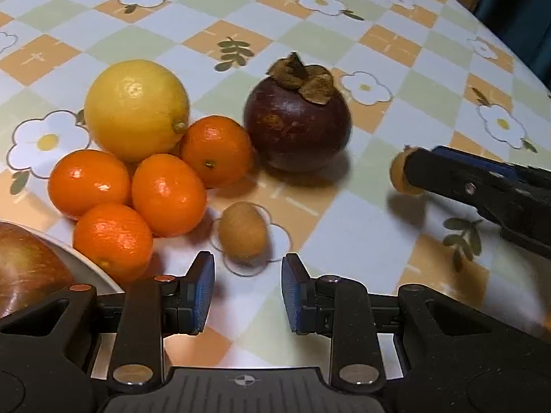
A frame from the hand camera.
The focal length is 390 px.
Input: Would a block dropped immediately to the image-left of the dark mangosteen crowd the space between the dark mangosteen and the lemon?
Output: yes
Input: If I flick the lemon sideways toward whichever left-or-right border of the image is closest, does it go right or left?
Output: left
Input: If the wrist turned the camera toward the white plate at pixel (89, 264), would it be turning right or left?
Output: left
